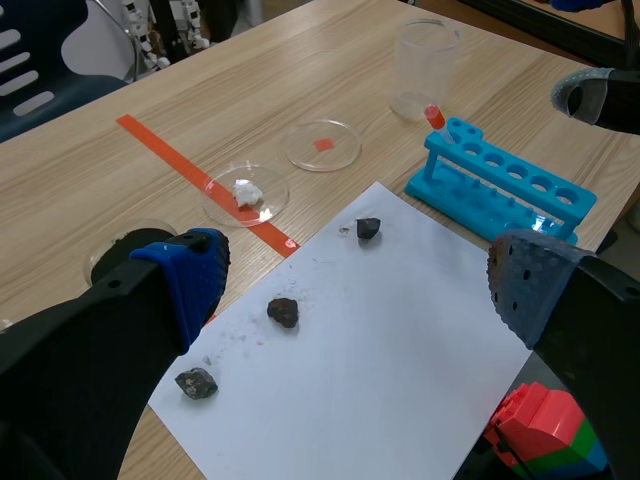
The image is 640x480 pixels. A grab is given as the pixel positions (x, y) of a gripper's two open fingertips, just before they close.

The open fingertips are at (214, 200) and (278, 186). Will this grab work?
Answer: Yes

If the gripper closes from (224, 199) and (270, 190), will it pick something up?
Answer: Yes

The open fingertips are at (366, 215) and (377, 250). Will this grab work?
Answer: Yes

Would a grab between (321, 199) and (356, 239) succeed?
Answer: No

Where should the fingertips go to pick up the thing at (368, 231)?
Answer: [[344, 230], [389, 236]]

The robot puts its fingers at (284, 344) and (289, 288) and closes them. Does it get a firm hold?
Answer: Yes

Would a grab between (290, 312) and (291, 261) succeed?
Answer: No

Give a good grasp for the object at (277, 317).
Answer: [[256, 320], [310, 309]]

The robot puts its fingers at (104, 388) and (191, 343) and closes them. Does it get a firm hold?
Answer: No

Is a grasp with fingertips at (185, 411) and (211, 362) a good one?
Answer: Yes

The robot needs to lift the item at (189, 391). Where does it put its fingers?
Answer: [[192, 364], [207, 412]]

